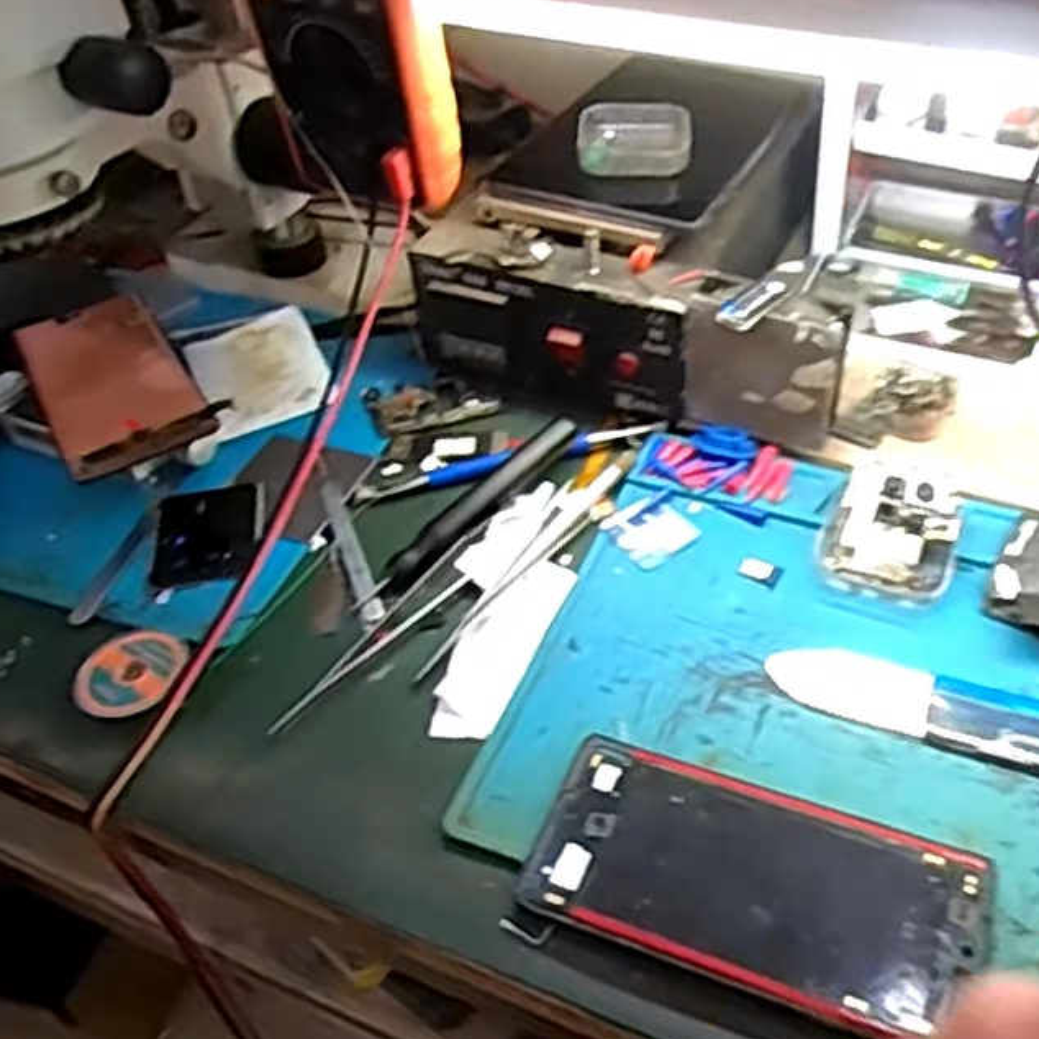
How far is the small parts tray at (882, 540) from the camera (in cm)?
50.7
